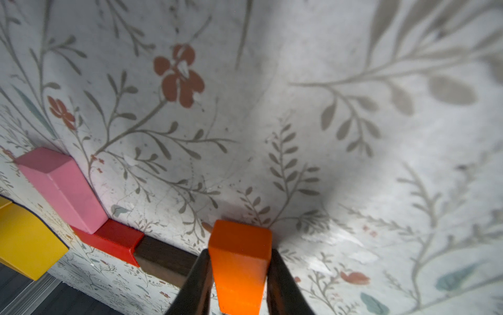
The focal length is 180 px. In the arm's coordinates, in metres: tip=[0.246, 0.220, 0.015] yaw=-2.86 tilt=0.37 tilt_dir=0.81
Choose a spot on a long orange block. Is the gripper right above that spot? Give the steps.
Long orange block: pixel (239, 245)
Going straight down, the gripper lands at: (245, 255)
Error right in the image ≈ -0.002 m
Error up in the image ≈ 0.016 m
Image right, in the arm's axes = (cos(yaw), sin(yaw)) = (cos(-2.86), sin(-2.86)) = (-0.961, -0.278)
Image up, in the arm's axes = (-sin(yaw), cos(yaw)) = (0.278, -0.961)
Move = error right × image right + error up × image up = -0.002 × (-0.961, -0.278) + 0.016 × (0.278, -0.961) = (0.006, -0.015) m
New position = tip + move = (0.246, 0.220) + (0.006, -0.015) = (0.252, 0.205) m
Distance to move = √(0.006² + (-0.015)²) = 0.016 m
Lined up (within 0.02 m)? 0.016 < 0.02, so yes
